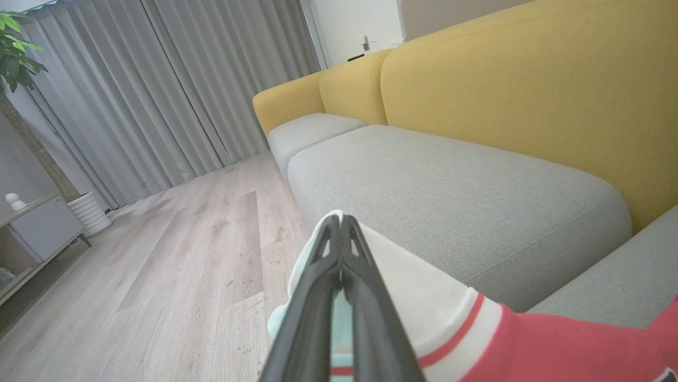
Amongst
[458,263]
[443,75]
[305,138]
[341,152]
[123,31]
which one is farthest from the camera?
[123,31]

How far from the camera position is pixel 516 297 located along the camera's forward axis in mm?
417

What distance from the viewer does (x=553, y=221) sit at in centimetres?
45.3

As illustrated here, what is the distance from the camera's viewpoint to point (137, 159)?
285.0 centimetres

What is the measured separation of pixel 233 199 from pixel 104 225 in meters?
1.429

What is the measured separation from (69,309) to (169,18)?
2727 mm

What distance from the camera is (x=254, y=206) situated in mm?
1800

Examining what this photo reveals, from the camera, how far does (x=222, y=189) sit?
7.727 feet

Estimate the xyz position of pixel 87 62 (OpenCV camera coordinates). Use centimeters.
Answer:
(-250.7, -140.0, 242.1)

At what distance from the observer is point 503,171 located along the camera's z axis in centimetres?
59.9

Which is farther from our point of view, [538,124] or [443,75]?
[443,75]

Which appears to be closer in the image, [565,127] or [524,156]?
[565,127]

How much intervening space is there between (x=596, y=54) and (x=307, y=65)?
3.074m

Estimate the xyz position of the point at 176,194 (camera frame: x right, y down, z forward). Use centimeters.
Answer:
(-171.5, -9.4, 269.5)

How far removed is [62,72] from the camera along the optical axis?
236.7 cm

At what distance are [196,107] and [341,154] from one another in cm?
259.8

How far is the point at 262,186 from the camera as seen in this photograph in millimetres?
2108
